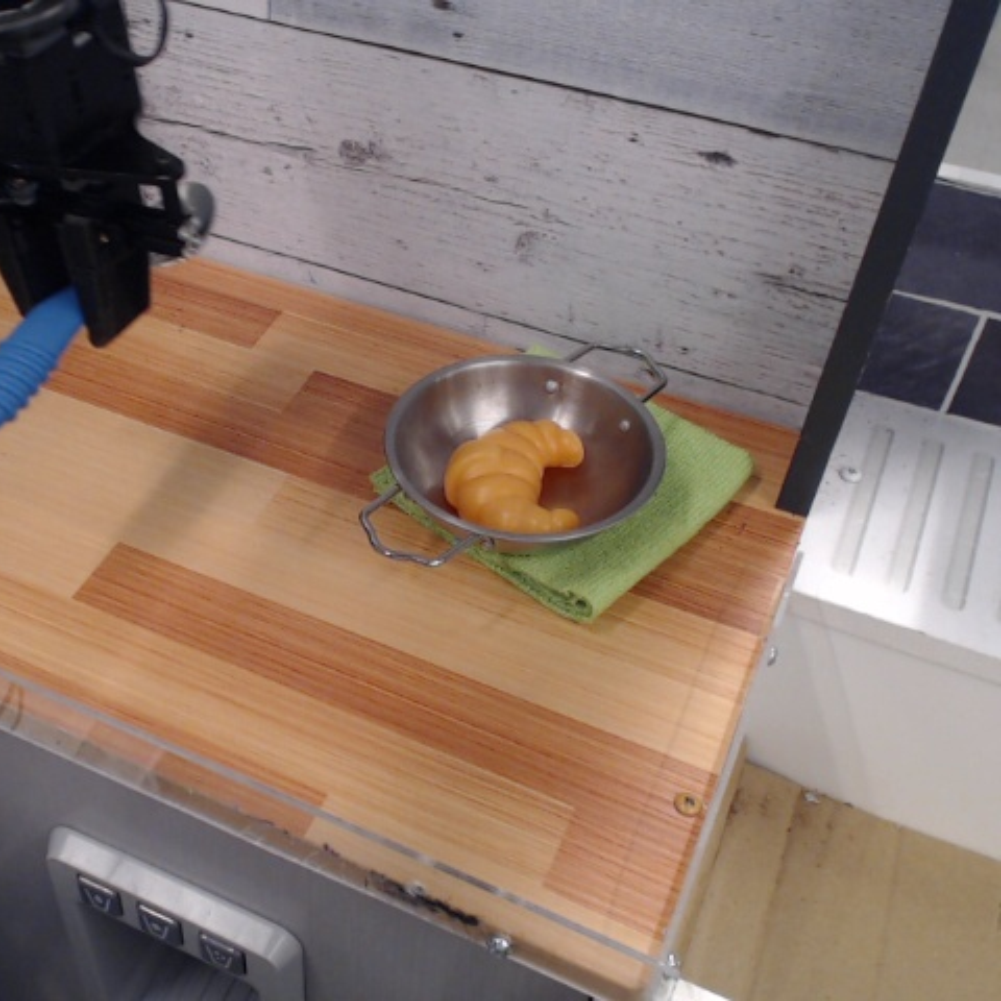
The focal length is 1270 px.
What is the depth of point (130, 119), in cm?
40.5
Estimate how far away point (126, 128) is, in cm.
40.1
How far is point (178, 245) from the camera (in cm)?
38.9
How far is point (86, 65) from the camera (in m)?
0.384
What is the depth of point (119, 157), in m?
0.386
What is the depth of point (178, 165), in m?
0.377
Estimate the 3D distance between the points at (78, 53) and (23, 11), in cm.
2.4
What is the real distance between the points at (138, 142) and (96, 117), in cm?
1.6
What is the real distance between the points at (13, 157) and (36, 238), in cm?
3.6
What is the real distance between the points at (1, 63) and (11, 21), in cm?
1.7
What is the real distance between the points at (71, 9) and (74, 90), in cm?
2.5
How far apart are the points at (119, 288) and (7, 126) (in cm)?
6.4
